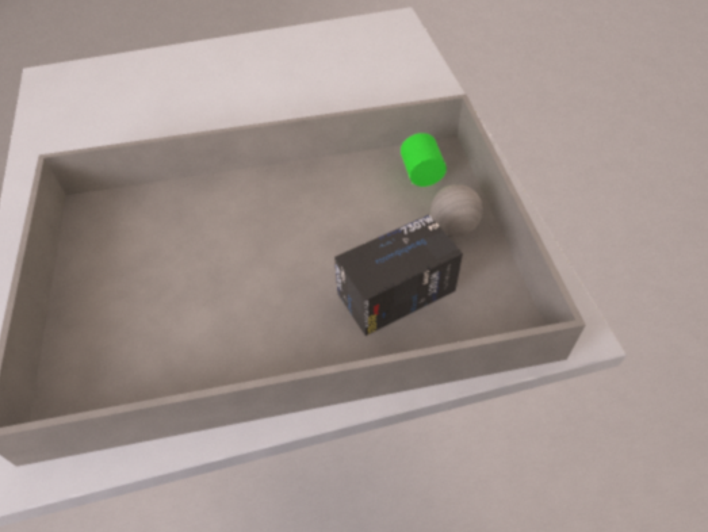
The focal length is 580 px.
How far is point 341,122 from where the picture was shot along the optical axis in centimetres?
82.7

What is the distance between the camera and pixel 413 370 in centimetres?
60.5

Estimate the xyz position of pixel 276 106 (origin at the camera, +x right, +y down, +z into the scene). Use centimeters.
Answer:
(-12.7, -26.3, 95.3)

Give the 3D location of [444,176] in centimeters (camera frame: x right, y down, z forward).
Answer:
(13.1, -13.0, 83.9)

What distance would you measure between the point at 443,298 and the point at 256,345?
0.231 m

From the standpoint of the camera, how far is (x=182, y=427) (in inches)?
23.79

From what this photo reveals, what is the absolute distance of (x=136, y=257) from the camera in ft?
2.500

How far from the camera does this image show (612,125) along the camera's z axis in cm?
225.3

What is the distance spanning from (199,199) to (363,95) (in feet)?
1.096

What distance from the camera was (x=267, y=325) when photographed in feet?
2.276

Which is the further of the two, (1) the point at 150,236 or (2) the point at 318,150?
(2) the point at 318,150

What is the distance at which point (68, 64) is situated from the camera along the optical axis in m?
1.042

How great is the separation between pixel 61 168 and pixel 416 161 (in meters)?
0.487

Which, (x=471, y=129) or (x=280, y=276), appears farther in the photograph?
(x=471, y=129)

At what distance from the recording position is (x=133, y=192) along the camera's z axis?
2.740ft

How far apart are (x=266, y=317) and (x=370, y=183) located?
0.851 feet

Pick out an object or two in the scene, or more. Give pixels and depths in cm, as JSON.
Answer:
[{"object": "box", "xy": [397, 274], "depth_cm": 64.0}, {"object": "ball", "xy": [456, 210], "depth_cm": 72.1}, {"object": "cylinder", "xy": [423, 160], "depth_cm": 78.6}]

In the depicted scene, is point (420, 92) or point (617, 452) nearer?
point (420, 92)
